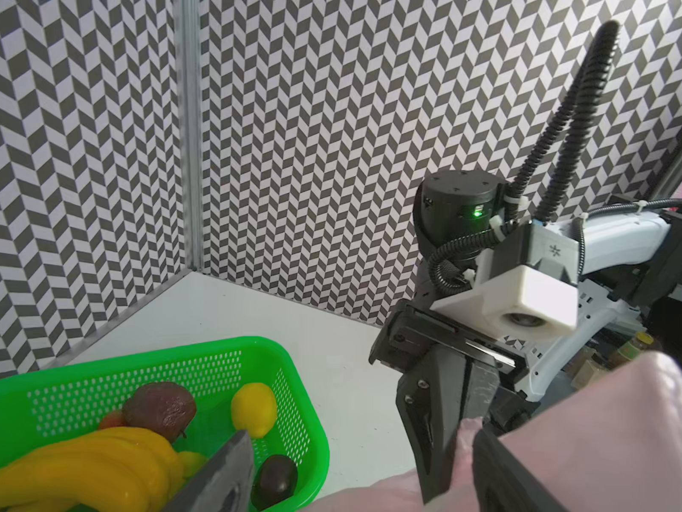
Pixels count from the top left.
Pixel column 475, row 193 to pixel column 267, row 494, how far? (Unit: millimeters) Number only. 395
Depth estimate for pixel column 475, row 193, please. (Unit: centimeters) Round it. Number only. 20
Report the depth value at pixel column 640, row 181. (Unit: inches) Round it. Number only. 23
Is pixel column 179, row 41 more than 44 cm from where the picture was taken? yes
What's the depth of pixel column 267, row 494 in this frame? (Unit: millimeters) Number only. 338
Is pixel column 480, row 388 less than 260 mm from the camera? yes
